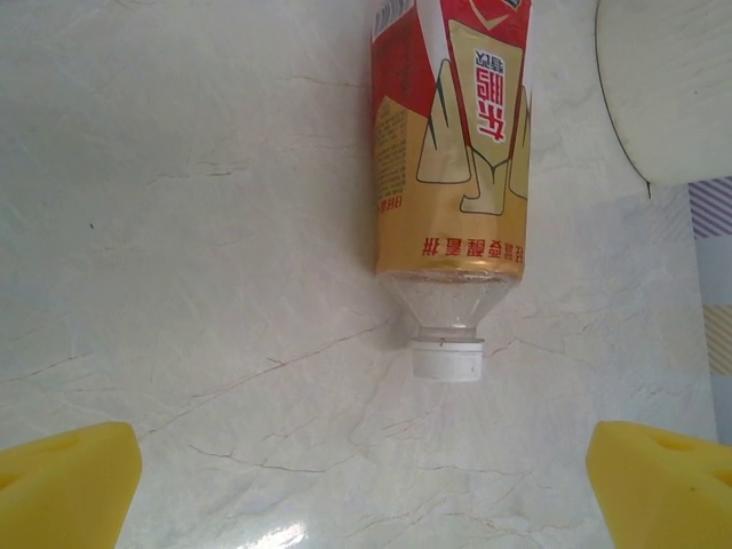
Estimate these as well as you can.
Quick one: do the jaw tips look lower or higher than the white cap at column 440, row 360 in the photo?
The jaw tips are lower in the photo.
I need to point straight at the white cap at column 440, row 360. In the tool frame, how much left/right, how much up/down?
Aligning the claw with the white cap at column 440, row 360 in the gripper frame takes 3.3 cm to the right and 3.9 cm down.
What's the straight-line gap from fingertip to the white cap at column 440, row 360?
About 9.6 cm straight-line.
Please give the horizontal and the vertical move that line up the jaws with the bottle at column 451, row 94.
Move the gripper 3.6 cm to the right and 5.9 cm up.
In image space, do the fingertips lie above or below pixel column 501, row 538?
In the frame, the fingertips are above pixel column 501, row 538.
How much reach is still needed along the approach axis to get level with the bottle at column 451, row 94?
12.3 cm more.
